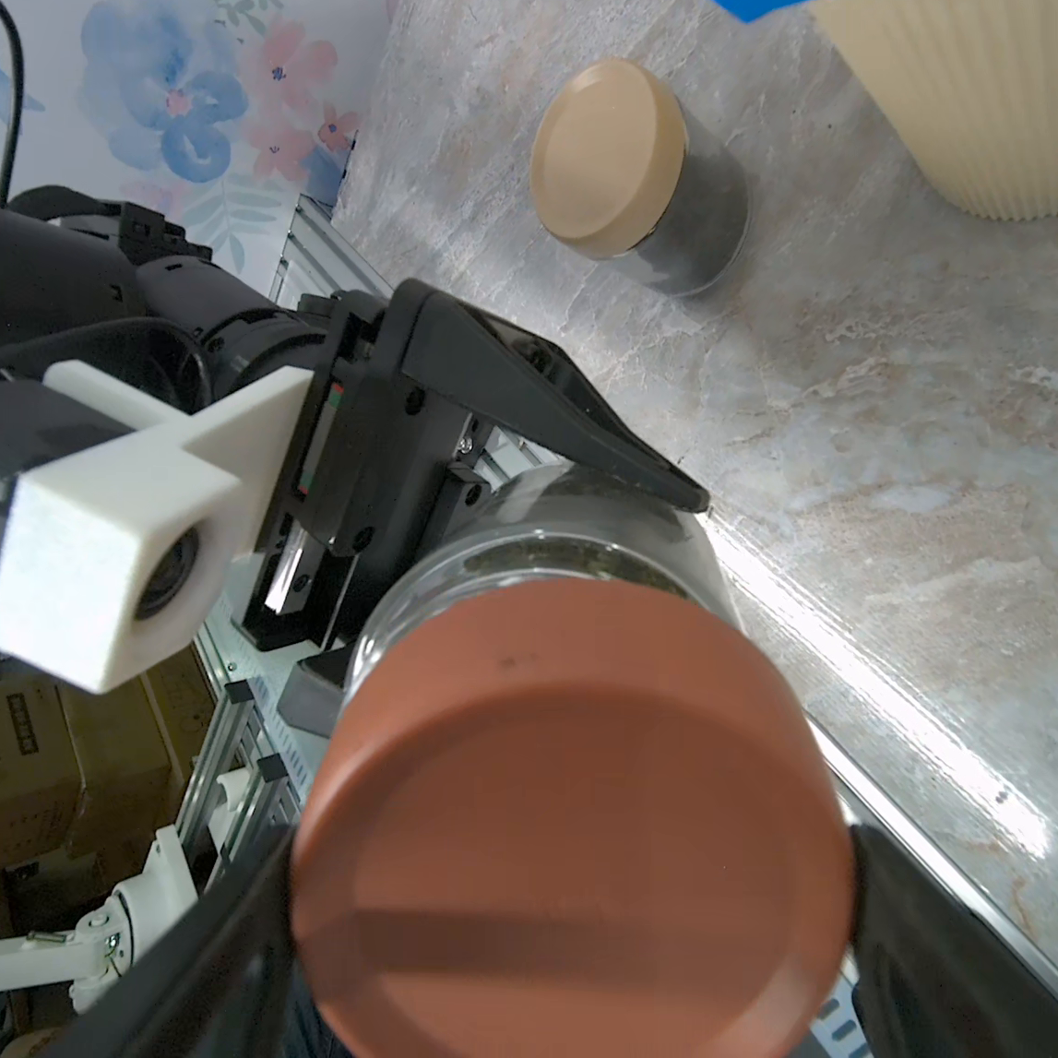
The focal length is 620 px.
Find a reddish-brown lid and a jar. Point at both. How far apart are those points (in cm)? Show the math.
Reddish-brown lid: at (572, 856), depth ≈ 8.2 cm
Jar: at (639, 187), depth ≈ 29.0 cm
Difference in the image plane ≈ 18.4 cm
Depth difference = 29.0 - 8.2 = 20.8 cm
Total distance = √(difference in the image plane² + depth difference²) = √(18.4² + 20.8²) = 27.8 cm
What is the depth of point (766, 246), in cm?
36.7
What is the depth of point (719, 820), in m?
0.080
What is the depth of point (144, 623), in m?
0.102
